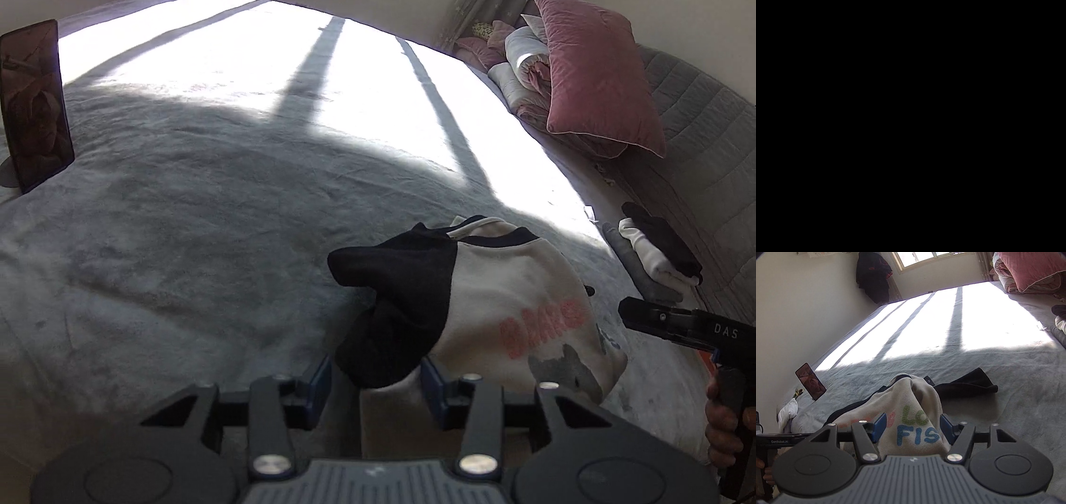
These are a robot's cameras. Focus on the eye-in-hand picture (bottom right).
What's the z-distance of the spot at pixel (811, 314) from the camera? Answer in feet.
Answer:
4.5 ft.
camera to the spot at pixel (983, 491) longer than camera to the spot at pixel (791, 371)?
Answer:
No.
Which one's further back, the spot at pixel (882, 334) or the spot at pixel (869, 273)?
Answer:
The spot at pixel (869, 273).
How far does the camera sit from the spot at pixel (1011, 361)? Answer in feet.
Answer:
0.9 ft.
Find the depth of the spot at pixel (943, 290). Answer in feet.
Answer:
4.1 ft.
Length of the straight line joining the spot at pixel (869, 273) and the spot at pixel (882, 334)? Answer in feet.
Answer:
6.4 ft.
